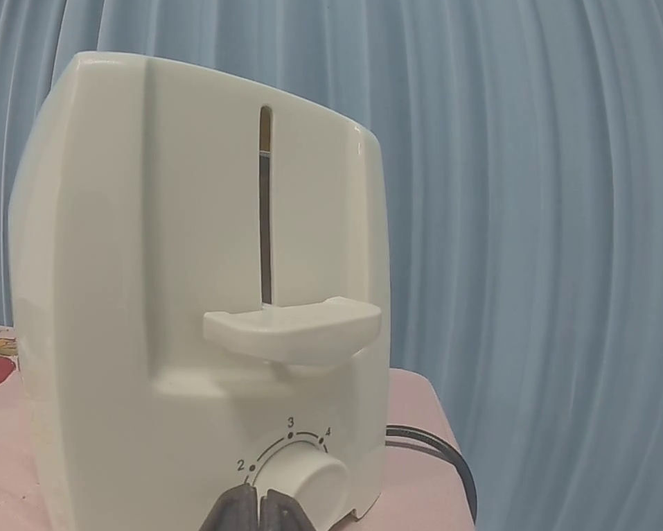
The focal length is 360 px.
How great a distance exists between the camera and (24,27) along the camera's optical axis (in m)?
0.97

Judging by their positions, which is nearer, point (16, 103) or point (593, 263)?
point (593, 263)

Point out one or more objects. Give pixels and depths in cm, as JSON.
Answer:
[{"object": "dial", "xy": [316, 493], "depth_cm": 9.0}, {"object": "lever", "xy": [292, 330], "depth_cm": 7.8}]

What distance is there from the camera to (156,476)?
0.07m

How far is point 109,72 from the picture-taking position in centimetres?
6.7

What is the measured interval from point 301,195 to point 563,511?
1.16 metres

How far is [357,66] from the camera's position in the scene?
32.53 inches

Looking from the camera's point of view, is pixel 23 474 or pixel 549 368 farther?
pixel 549 368

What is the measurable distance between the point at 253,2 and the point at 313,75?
31.1cm

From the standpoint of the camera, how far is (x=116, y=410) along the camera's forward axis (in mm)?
65

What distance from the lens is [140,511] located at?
66mm

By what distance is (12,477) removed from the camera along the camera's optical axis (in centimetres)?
11.3

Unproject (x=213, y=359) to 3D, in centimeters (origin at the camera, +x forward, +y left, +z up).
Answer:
(8.2, 2.8, -2.3)

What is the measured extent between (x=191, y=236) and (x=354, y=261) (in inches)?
2.27

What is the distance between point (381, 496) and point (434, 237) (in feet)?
2.46

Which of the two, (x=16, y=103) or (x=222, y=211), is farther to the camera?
(x=16, y=103)

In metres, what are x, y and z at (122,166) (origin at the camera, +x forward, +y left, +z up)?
(0.068, 0.044, 0.023)

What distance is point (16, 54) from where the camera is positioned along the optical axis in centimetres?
96.2
